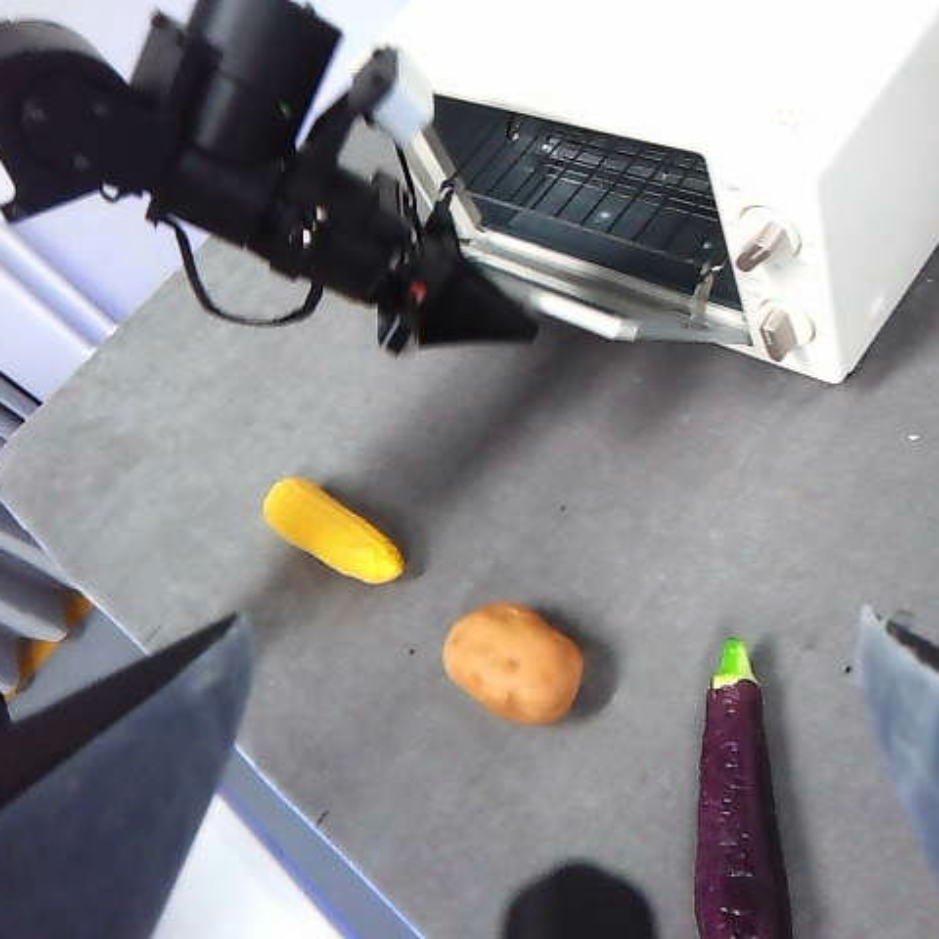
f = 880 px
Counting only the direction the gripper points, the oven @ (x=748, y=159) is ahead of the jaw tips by 35.3 centimetres.
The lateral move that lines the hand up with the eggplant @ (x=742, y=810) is 8.9 centimetres to the right.
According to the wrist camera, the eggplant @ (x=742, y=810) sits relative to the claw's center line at 25.0 centimetres down.
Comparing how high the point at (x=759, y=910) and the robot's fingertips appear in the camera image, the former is lower.
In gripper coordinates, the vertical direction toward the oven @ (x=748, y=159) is up.
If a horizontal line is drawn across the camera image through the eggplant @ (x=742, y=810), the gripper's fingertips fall above it.
